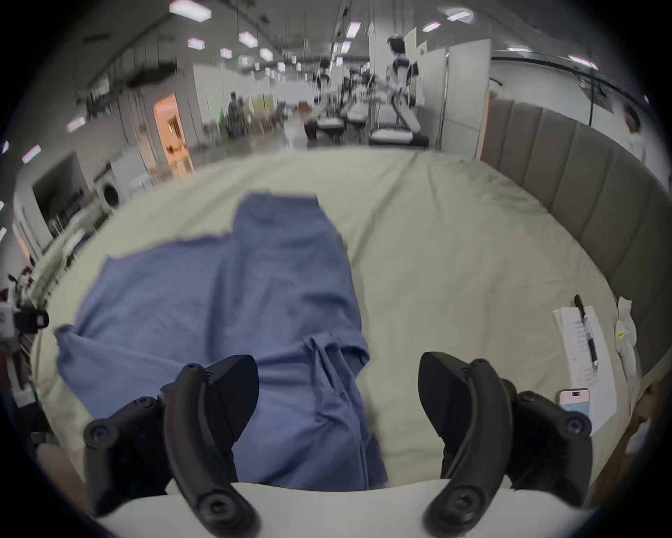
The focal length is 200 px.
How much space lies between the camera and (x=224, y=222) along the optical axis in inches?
13.43

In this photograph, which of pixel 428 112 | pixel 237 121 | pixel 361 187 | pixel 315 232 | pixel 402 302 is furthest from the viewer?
pixel 237 121

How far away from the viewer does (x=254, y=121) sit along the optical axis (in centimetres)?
500.8

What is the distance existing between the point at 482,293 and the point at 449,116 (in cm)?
322.1

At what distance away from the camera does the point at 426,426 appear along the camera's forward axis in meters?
0.118

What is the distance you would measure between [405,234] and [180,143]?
8.609 m

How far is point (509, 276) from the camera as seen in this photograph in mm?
217

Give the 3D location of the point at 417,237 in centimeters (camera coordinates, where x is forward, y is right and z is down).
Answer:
(27.9, 12.2, -4.7)

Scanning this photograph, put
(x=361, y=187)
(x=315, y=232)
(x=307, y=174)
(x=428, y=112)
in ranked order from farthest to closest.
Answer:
(x=428, y=112) > (x=307, y=174) > (x=361, y=187) > (x=315, y=232)

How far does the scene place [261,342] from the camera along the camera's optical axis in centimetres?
17.4

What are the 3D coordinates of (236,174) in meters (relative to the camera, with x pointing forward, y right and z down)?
(0.567, -0.332, -0.318)

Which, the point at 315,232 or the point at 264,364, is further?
the point at 315,232

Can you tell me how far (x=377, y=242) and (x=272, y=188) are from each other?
30.5 centimetres

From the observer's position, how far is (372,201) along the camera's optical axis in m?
0.359

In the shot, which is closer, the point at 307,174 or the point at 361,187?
the point at 361,187

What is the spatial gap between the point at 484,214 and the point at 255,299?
443 mm

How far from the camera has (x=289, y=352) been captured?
0.160 m

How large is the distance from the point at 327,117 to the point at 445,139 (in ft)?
7.183

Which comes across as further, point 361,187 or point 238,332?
point 361,187

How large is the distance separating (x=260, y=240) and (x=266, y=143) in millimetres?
4707

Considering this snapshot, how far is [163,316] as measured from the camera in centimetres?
19.3

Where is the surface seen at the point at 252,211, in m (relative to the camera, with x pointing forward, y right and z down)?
(0.313, -0.143, -0.099)

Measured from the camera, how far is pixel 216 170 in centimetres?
67.3
